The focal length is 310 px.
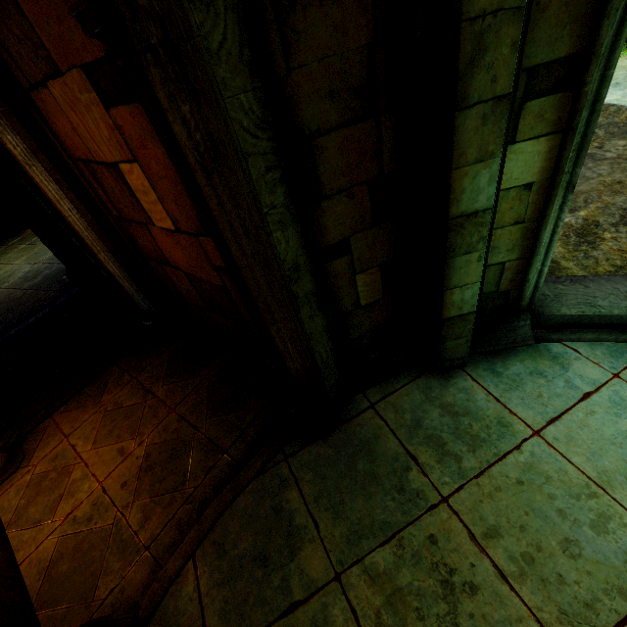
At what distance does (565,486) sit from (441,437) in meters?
1.02

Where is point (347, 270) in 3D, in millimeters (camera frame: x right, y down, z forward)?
(312, -393, 2891)

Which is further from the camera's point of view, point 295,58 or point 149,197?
point 149,197

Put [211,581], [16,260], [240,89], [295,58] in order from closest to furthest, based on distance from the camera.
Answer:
[240,89] < [295,58] < [211,581] < [16,260]

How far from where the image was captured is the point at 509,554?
2449mm

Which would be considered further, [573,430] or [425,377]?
[425,377]

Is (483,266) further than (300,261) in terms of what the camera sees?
Yes

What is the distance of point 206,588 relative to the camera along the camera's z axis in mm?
2740

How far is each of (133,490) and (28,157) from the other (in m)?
4.14

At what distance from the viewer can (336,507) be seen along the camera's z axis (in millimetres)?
2953

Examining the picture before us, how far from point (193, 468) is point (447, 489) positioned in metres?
2.73

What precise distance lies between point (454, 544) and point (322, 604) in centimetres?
116

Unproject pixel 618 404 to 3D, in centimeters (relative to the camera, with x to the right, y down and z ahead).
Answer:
(296, 88, 304)

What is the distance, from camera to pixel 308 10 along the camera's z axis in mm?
1725

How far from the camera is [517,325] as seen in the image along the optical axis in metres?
3.67

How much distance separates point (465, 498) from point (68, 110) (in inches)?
207

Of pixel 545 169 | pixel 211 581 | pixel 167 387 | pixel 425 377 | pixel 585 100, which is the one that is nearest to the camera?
pixel 585 100

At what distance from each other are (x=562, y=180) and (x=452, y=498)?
2.90m

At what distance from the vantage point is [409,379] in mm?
3748

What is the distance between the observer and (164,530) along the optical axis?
322 cm

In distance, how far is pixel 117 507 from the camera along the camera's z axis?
138 inches

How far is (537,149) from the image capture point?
2.48 m

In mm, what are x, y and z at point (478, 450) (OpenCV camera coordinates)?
(1596, 1321, 3031)
